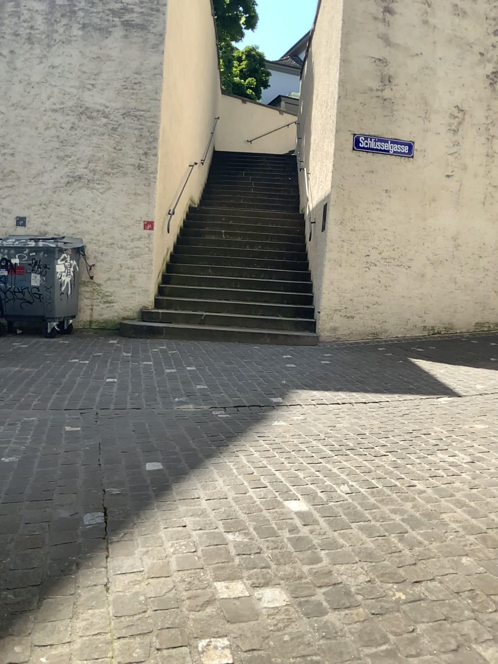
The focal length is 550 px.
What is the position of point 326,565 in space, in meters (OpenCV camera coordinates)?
(0.27, 0.82, 1.91)

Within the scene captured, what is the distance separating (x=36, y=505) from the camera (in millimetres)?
2268

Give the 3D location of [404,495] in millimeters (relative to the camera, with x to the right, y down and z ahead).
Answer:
(713, 763, 2541)

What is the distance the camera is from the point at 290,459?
3.00m

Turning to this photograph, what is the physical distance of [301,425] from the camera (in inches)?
146

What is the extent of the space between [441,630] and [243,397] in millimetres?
3024

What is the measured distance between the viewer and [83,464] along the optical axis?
2.78 m

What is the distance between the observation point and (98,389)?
4.61 meters

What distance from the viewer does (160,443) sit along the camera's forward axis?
10.5ft

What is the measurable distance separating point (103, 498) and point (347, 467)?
49.6 inches

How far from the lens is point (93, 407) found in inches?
158

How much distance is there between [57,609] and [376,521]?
1.27 metres

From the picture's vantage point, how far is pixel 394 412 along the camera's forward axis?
4.11 metres

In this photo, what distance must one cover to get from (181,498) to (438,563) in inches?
42.1

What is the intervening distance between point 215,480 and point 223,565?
2.55 feet

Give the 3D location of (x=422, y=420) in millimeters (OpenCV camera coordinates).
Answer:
(1215, 634, 3873)

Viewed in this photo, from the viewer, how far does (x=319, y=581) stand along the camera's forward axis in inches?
71.5

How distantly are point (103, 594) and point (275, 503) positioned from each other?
911 millimetres
